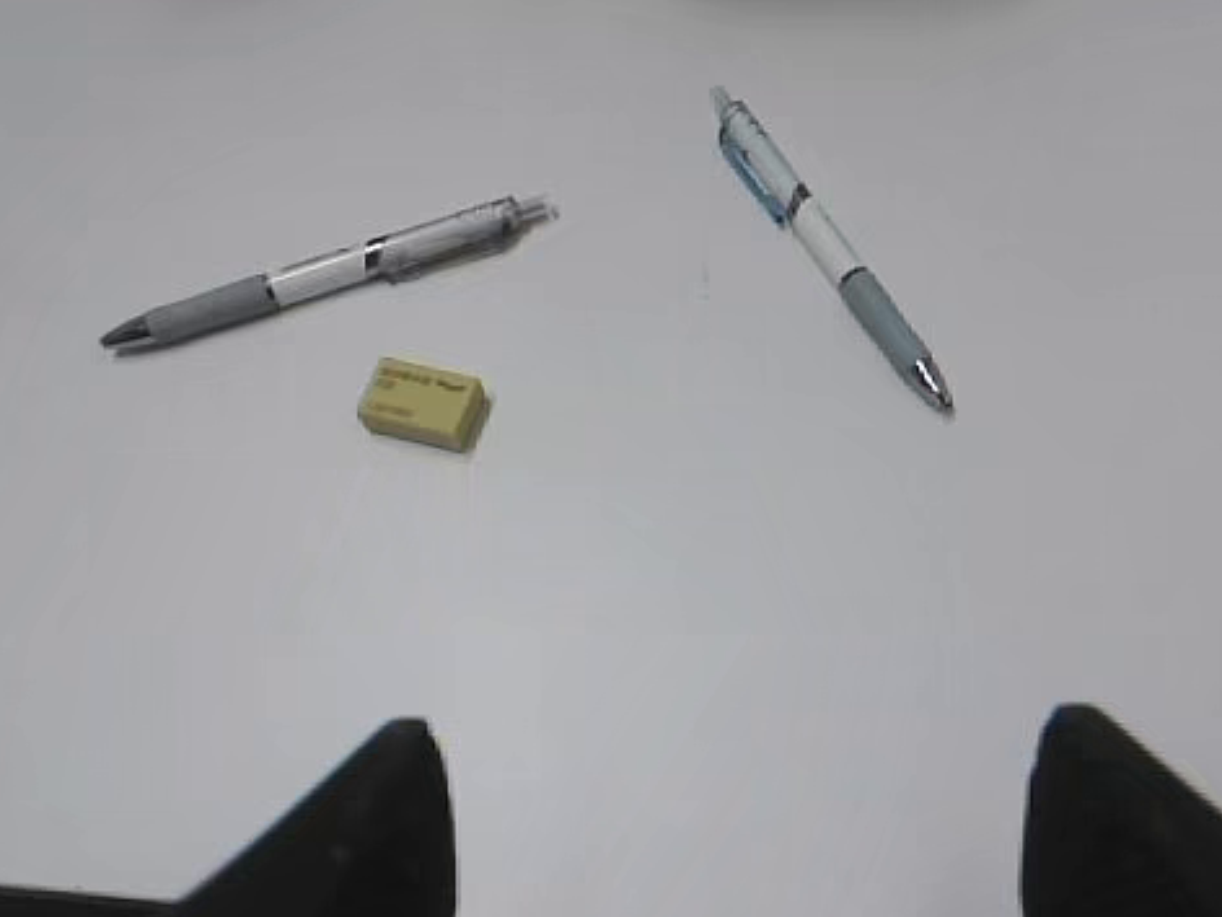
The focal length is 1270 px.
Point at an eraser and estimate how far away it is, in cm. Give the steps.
Pixel: (425, 405)
Endpoints: (364, 391), (488, 419)
Apparent span = sqrt((488 - 364)^2 + (419 - 391)^2) = 127 px
Real span: about 3.7 cm
Depth = focal length * real span / apparent span = 1270 * 3.7 / 127 = 37.0 cm
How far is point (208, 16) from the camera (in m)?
0.468
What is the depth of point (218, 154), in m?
0.440
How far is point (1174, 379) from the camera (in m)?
0.393
